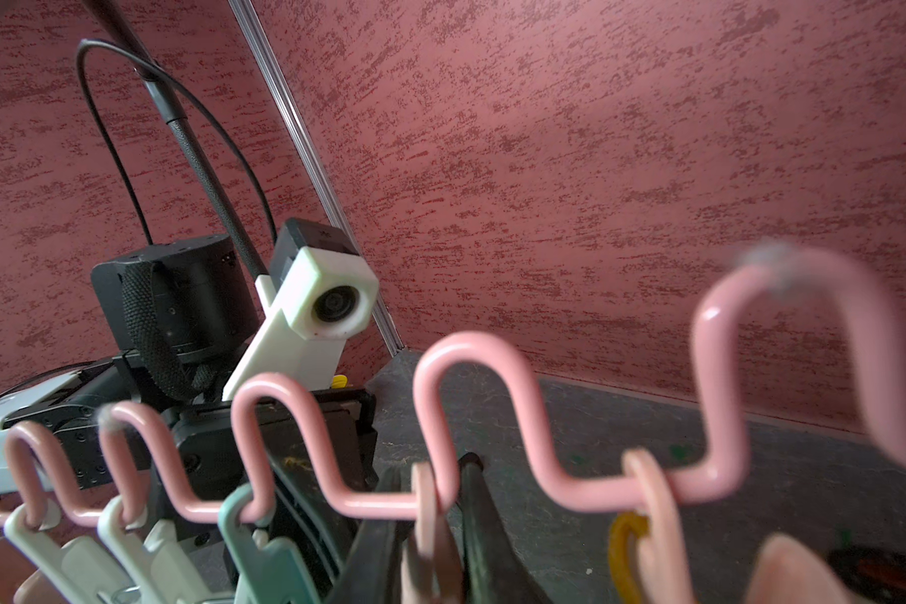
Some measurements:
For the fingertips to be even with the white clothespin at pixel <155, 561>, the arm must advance 0.5 inches.
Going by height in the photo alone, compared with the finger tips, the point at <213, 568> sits lower.
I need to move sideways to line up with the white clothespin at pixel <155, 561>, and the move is 4.4 inches left.
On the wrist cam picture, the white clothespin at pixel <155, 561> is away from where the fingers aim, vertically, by 2.4 inches down.
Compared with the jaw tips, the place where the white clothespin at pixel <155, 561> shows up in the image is lower.
